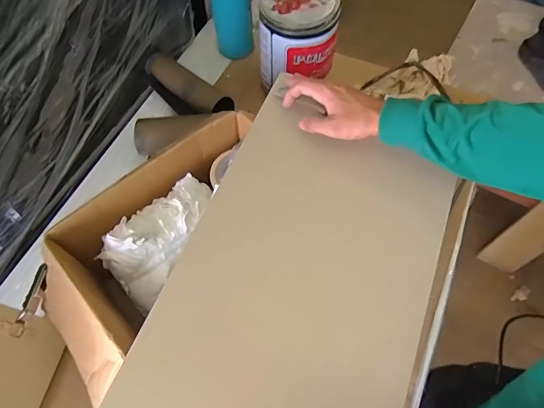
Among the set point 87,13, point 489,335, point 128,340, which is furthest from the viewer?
point 489,335

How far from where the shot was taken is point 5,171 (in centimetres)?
68.5

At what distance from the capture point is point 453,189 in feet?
2.058

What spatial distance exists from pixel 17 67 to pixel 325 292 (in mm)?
592

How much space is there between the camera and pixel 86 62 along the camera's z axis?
73.5 centimetres

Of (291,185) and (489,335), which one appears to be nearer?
(291,185)

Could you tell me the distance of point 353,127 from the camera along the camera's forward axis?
53.3 cm

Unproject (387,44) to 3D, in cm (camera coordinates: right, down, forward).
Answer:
(66.4, -91.6, 229.8)

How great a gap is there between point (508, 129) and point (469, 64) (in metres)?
0.914

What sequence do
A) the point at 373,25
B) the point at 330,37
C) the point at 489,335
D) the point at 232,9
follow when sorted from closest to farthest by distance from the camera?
the point at 330,37 < the point at 232,9 < the point at 489,335 < the point at 373,25

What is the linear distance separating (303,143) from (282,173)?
6.0 cm

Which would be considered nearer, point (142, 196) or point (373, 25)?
point (142, 196)

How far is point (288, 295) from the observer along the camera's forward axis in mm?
650

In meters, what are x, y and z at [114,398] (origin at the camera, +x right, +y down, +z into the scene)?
(-0.183, 0.226, 0.464)

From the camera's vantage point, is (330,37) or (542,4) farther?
(542,4)

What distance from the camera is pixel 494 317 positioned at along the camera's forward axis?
4.978 ft

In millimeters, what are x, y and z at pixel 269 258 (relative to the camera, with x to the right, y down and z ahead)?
(-4, 91, 660)

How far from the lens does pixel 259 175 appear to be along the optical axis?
2.175 feet

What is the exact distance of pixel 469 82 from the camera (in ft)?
3.914

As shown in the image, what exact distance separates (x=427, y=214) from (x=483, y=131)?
0.214 meters

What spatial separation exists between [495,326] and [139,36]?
1.550 meters

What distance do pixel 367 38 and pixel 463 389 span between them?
207.6 cm

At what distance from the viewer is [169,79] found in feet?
2.938
